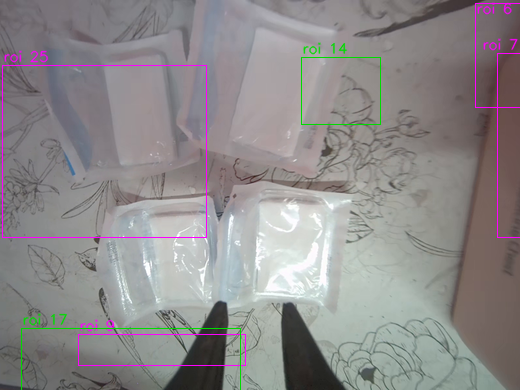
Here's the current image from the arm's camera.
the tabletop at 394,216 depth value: 17 centimetres.
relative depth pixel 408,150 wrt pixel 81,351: -7 centimetres.
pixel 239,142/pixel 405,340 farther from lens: Pixel 405,340.
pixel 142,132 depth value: 17 centimetres.
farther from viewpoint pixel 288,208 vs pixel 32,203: Pixel 32,203.
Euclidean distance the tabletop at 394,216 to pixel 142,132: 21 centimetres.
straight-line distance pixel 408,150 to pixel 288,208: 10 centimetres.
